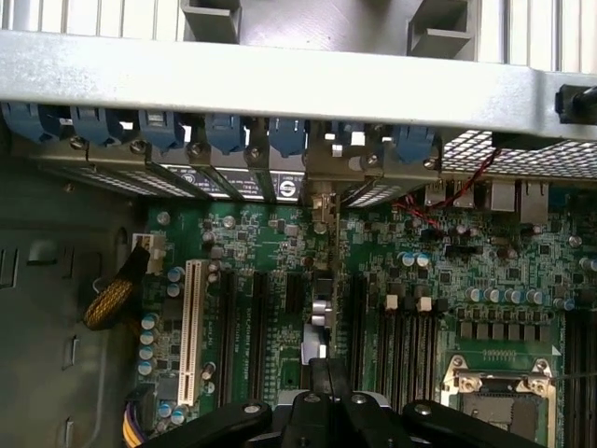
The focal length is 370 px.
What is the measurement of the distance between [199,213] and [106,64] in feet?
0.510

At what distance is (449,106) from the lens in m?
0.087

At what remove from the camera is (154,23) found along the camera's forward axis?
262mm

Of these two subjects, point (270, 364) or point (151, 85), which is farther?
point (270, 364)

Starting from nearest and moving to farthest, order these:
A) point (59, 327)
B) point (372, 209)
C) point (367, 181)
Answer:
point (367, 181)
point (59, 327)
point (372, 209)

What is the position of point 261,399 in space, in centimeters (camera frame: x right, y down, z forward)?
(-2.3, 10.7, 23.0)

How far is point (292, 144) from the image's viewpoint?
0.386ft

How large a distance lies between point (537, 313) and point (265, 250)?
0.183m

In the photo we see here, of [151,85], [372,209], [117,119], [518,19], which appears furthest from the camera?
[518,19]

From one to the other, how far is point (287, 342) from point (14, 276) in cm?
15.0

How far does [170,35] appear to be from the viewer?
263mm

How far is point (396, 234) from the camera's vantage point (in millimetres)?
239

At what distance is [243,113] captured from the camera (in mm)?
86

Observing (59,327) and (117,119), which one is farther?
(59,327)

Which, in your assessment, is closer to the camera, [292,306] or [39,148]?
[39,148]

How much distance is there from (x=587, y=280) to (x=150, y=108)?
11.10 inches

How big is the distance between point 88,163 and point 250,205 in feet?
0.383

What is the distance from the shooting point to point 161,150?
0.122m

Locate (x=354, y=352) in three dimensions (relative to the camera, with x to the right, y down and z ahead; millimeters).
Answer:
(35, 77, 228)

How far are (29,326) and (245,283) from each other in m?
0.117

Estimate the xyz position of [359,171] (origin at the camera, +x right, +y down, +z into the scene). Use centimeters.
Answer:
(2.2, -2.0, 12.9)

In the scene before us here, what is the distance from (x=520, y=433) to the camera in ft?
0.764

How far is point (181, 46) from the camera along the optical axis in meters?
0.085
